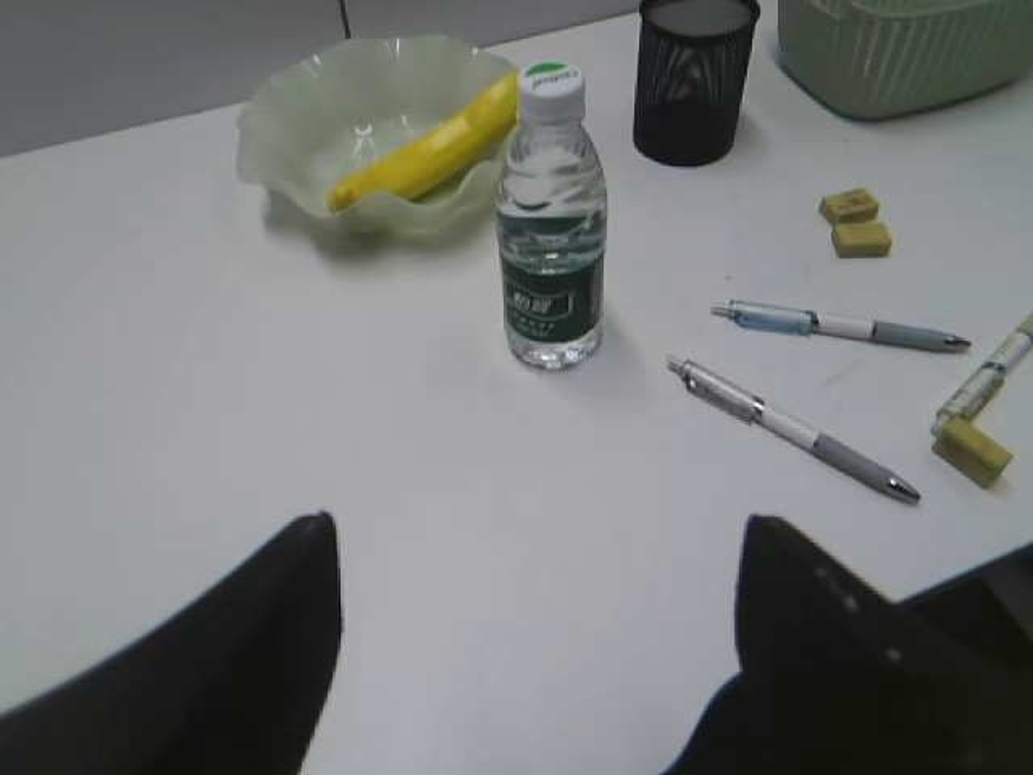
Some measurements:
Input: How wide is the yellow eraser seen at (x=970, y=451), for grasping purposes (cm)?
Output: Looks like 2.2 cm.
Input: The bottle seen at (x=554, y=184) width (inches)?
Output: I'd put it at 2.1 in.
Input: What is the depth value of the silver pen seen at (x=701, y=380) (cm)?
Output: The depth is 44.4 cm.
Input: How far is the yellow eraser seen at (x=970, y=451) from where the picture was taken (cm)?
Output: The camera is 39.7 cm from the yellow eraser seen at (x=970, y=451).
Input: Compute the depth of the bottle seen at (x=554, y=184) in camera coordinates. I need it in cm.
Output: That's 37.3 cm.
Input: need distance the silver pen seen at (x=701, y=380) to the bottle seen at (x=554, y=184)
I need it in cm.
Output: roughly 14.5 cm
